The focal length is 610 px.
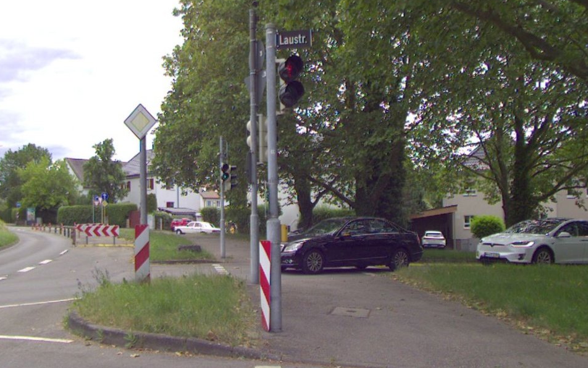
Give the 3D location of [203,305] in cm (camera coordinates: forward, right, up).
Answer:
(707, -108, -138)

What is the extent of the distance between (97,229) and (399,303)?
934 inches

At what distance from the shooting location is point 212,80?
2402 centimetres

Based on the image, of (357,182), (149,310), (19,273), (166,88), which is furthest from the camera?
(166,88)

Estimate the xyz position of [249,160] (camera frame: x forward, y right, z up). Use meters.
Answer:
(11.41, -0.86, 0.42)

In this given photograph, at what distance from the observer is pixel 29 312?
8.15m

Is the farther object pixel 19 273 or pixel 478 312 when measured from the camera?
pixel 19 273

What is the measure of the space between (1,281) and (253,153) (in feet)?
19.7

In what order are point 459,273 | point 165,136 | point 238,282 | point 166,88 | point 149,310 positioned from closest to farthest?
point 149,310, point 238,282, point 459,273, point 165,136, point 166,88

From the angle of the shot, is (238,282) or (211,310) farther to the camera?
(238,282)

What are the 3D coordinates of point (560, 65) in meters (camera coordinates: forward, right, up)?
(13.00, 5.11, 2.20)

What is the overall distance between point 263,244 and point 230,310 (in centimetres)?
86

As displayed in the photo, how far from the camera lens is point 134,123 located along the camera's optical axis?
32.2 ft

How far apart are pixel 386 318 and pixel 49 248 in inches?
727

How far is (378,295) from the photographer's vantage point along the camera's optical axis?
970 centimetres

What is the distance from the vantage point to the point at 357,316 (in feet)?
25.9

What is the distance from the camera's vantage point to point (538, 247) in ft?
63.1

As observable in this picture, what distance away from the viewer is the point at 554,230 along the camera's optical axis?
64.1 feet

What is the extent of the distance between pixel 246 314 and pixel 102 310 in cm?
177

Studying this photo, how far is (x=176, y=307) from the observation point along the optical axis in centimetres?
699

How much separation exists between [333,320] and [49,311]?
12.8ft

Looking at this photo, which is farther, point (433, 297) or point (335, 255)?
point (335, 255)

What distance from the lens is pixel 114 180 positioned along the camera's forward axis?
2849 inches
